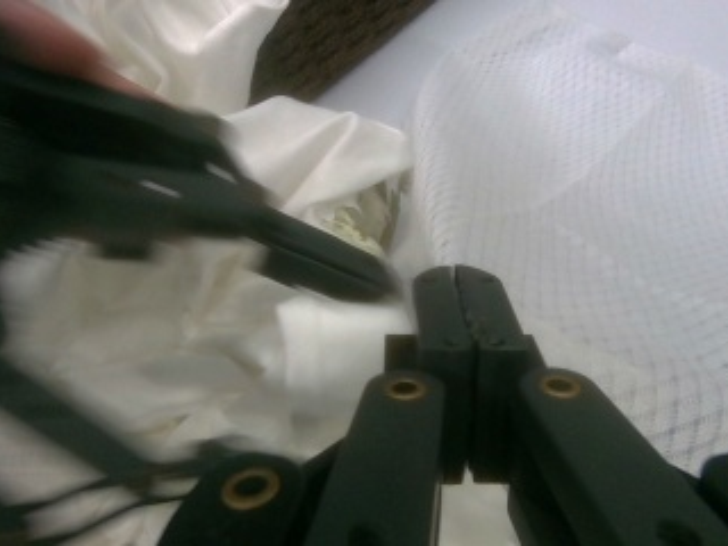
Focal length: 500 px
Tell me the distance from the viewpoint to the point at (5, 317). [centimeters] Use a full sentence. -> Measured from the camera, the point at (5, 317) is 9.8 centimeters away.
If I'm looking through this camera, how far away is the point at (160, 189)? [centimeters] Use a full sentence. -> Seen from the camera, the point at (160, 189) lies at a depth of 11.2 centimeters.
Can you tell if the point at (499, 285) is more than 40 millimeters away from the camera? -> yes
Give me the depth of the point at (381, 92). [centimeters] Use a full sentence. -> The point at (381, 92) sits 33.4 centimeters from the camera.
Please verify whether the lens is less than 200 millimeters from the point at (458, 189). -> no
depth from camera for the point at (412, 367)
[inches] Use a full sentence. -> From where the picture was taken, the point at (412, 367) is about 3.3 inches away.
